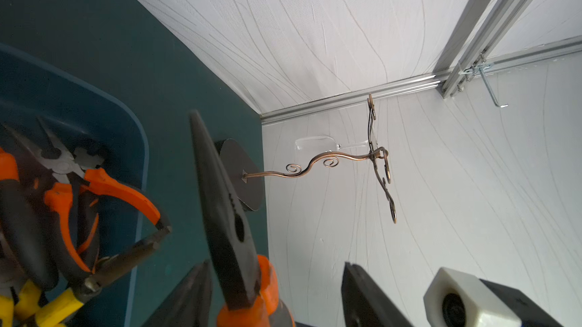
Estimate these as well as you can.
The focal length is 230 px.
Prompt: lateral delta fingertips to the pliers @ [95, 182]
Reply in plain English.
Response: About 16.7 cm to the left, I think.

Prompt: how far in front of the tool tip is the pliers @ [95, 182], along the approach
Reply in plain English.
Response: 10.9 cm ahead.

